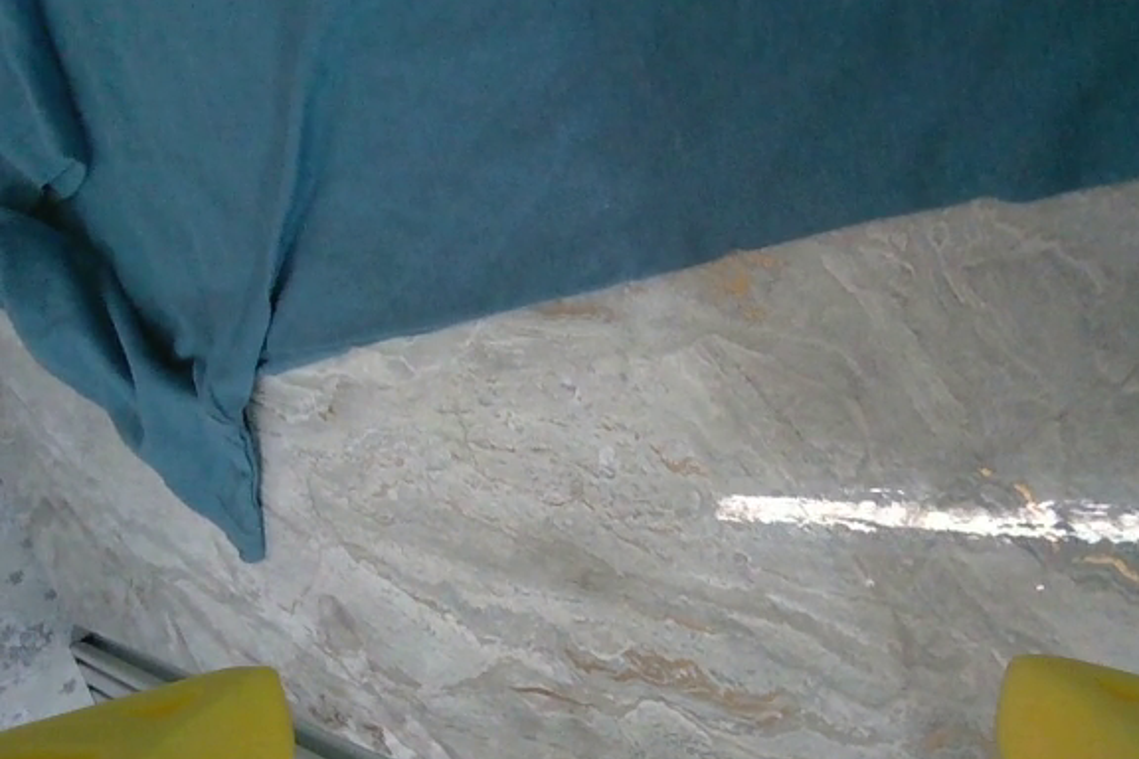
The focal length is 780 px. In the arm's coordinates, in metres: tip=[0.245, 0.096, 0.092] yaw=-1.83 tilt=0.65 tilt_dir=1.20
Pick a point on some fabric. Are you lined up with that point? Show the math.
Fabric: pixel (345, 137)
Going straight down, the gripper lands at: (887, 460)
Gap right in the image ≈ -0.159 m
Gap up in the image ≈ 0.060 m
Image right, in the arm's axes = (cos(yaw), sin(yaw)) = (cos(-1.83), sin(-1.83)) = (-0.256, -0.967)
Image up, in the arm's axes = (-sin(yaw), cos(yaw)) = (0.967, -0.256)
Move = gap right × image right + gap up × image up = -0.159 × (-0.256, -0.967) + 0.060 × (0.967, -0.256) = (0.099, 0.138) m
Goal = tip + move = (0.245, 0.096) + (0.099, 0.138) = (0.344, 0.234) m
Distance to move = √(0.099² + 0.138²) = 0.170 m
Lined up (within 0.02 m)? 0.170 ≥ 0.02, so no
